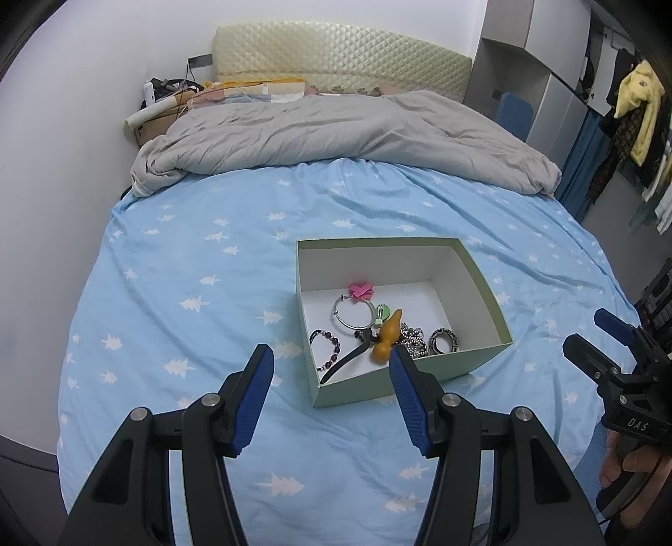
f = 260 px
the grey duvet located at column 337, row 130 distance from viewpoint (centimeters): 63.4
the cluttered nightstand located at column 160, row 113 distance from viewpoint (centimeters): 96.7
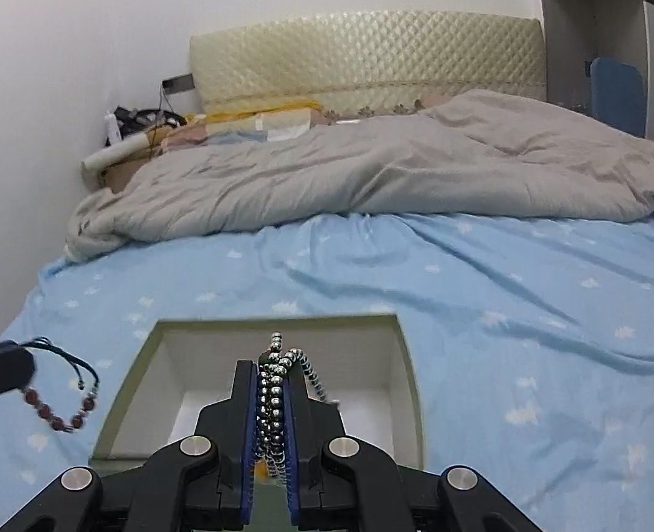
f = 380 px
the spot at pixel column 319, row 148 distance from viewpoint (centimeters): 108.6
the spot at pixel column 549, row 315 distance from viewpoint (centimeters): 47.1
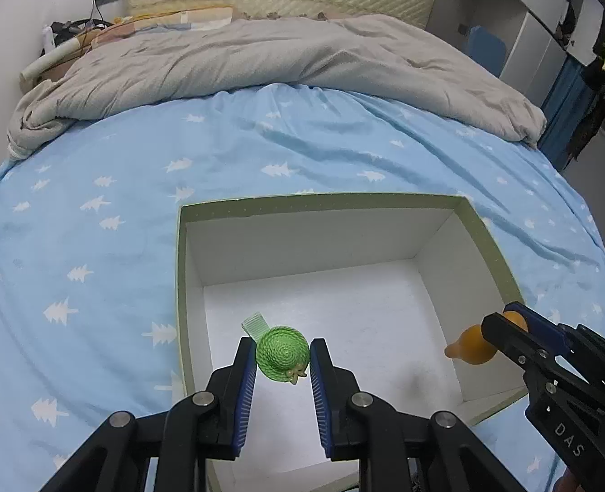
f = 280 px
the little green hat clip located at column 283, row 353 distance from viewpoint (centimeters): 11.1
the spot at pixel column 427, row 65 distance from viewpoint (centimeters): 76.3
